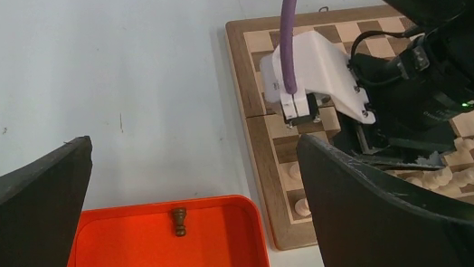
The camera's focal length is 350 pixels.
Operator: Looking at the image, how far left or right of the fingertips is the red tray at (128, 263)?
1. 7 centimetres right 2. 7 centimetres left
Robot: 2
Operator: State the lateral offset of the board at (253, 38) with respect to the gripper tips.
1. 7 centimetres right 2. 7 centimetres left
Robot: 1
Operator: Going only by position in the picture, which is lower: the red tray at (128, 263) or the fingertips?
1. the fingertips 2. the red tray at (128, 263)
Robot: 2
